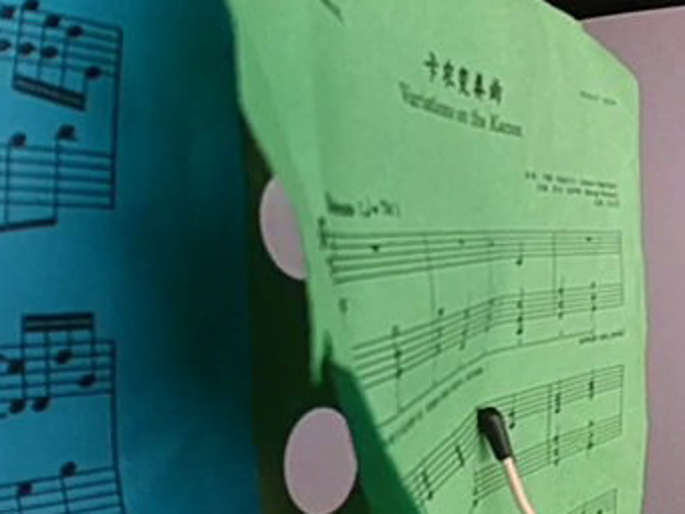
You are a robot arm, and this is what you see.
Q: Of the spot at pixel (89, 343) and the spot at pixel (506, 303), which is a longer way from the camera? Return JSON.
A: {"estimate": "spot at pixel (506, 303)"}
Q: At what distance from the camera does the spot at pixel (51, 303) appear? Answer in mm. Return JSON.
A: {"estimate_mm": 77}
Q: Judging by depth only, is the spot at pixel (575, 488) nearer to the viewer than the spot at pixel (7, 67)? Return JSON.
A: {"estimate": false}
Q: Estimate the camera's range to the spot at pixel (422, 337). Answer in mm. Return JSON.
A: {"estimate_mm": 132}
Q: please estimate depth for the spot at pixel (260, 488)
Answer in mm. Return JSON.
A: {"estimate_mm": 102}
